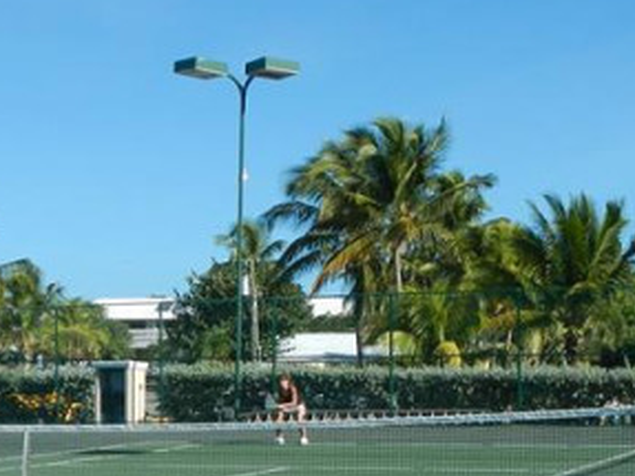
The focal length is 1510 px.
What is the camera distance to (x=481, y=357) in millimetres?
33664

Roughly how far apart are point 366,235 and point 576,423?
15.2 metres

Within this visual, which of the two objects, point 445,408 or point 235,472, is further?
point 445,408

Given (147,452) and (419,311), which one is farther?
(419,311)

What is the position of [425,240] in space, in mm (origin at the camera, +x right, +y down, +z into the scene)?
(3267, 81, 45723)

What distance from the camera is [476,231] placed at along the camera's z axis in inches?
1640

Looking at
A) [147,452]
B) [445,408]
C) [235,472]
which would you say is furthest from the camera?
[445,408]

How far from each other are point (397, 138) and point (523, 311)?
11.2m

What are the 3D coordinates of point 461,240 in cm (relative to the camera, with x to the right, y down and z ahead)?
(399, 7, 4205)

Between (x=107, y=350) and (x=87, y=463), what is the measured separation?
107 ft

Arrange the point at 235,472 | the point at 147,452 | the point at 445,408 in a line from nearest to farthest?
the point at 235,472
the point at 147,452
the point at 445,408

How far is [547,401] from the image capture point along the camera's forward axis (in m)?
31.7

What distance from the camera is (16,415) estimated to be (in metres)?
34.2

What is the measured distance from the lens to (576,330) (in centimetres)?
3496

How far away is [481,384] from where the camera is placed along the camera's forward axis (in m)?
32.3

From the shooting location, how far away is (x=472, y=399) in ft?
106

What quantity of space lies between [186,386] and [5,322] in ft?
42.8

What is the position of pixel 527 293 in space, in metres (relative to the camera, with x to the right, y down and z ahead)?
(4.73, 1.25, 34.04)

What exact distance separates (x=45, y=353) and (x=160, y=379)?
19363 mm

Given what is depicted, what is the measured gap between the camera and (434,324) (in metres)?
35.1

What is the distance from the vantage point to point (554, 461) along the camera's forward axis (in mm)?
21538

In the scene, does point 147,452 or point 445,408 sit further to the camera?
point 445,408

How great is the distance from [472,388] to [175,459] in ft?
36.6
